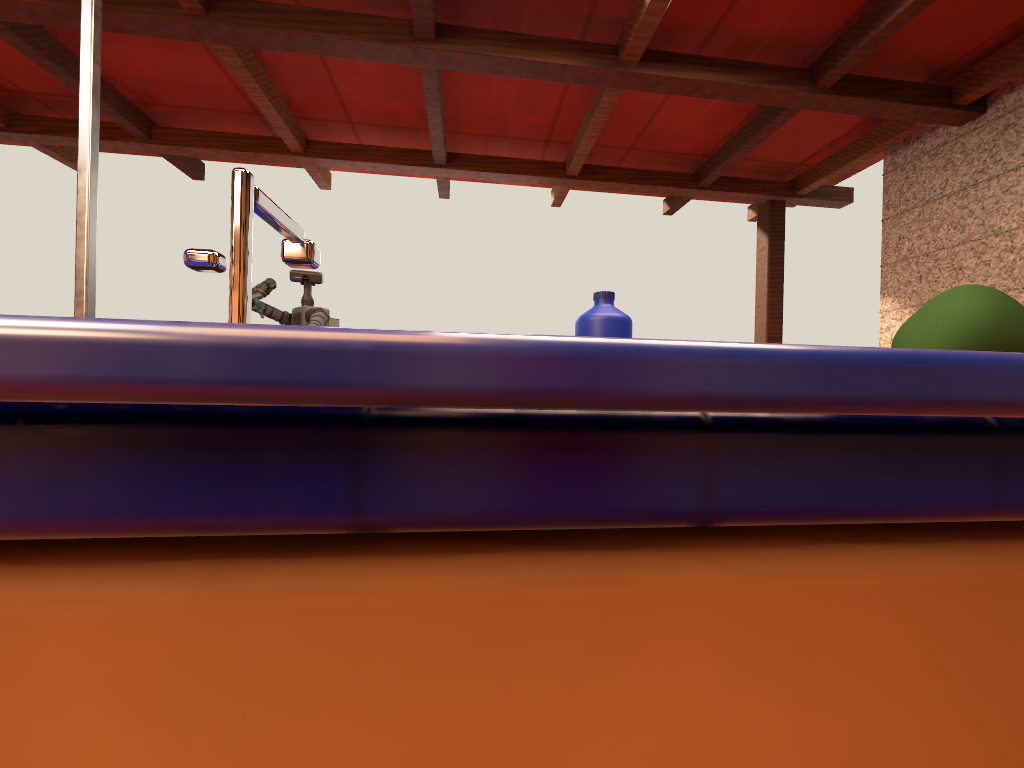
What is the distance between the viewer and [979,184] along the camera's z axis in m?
3.18

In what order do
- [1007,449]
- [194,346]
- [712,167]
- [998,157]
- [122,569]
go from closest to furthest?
[194,346], [122,569], [1007,449], [998,157], [712,167]

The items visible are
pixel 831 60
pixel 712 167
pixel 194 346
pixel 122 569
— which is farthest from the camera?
pixel 712 167

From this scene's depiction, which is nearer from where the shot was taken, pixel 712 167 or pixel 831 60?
pixel 831 60

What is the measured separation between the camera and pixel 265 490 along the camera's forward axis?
16.6cm

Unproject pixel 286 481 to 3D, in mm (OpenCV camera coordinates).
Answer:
(-95, 41, 167)

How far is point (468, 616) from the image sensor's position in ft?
0.64

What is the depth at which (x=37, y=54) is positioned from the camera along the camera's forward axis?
2.83 m

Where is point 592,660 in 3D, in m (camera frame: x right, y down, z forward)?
(0.041, 0.141, 0.203)

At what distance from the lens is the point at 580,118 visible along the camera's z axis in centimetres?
379.8

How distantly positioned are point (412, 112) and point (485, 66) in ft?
4.18

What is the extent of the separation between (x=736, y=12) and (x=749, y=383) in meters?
3.84

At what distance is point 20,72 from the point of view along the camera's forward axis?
3379 mm

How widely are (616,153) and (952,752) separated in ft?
16.50

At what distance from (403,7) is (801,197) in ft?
14.84

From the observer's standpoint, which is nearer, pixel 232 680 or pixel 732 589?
pixel 232 680

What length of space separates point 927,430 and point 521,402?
21.6 centimetres

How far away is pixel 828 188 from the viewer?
4.65m

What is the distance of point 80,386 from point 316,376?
0.247 ft

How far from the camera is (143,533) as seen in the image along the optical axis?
0.544 feet

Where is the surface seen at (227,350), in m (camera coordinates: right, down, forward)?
(-0.097, -0.011, 0.136)

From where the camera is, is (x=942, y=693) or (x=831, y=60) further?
(x=831, y=60)

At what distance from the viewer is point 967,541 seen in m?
0.24
